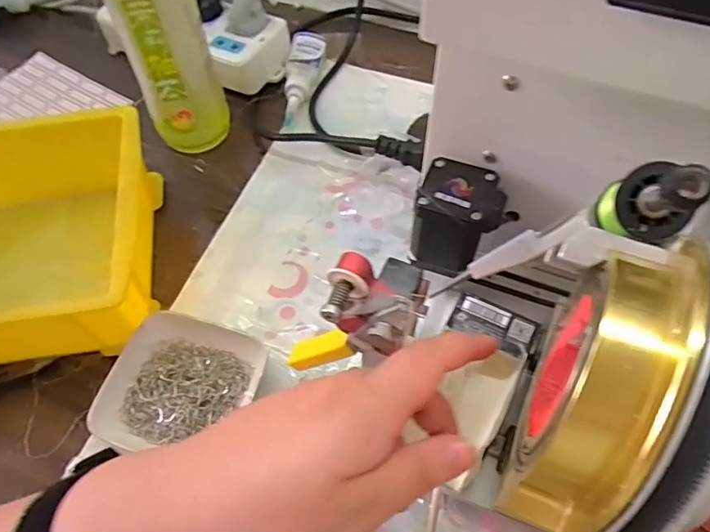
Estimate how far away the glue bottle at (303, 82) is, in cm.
49.2
